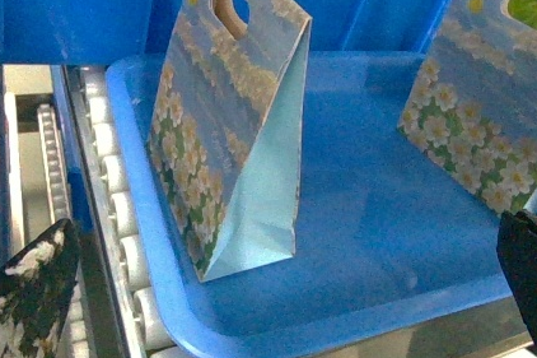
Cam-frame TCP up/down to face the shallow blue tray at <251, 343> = Down
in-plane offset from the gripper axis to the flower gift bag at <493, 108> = Right 16.3 cm; down 10.6 cm
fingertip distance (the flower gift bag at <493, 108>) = 30.7 cm
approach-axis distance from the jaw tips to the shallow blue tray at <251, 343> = 6.4 cm
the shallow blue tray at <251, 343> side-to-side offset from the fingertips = Left 0.8 cm
